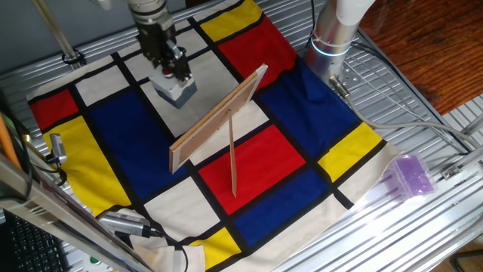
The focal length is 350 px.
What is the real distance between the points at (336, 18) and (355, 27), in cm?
7.7
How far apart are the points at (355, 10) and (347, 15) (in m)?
0.021
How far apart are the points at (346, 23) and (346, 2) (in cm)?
8.7
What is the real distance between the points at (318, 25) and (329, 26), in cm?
5.0
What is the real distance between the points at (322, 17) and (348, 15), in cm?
8.9
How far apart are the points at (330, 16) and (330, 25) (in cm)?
2.9
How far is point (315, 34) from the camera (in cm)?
105.9
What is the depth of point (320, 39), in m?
1.049
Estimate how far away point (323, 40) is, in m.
1.041
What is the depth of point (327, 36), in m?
1.021
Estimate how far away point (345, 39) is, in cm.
102.1
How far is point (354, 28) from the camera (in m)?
0.994
